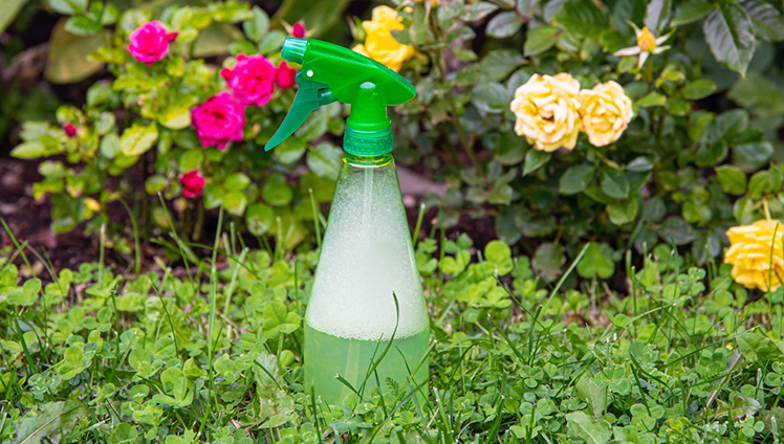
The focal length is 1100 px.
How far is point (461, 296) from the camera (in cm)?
102.8
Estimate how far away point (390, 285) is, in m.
0.817
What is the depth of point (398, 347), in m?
0.836
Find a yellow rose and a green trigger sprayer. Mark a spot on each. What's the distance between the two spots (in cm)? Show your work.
Yellow rose: pixel (548, 111), depth ≈ 99.0 cm
Green trigger sprayer: pixel (360, 236), depth ≈ 81.1 cm
Gap across the image ≈ 19.8 cm
Depth gap = 99.0 − 81.1 = 17.9 cm
Distance = √(gap across the image² + depth gap²) = √(19.8² + 17.9²) = 26.7 cm
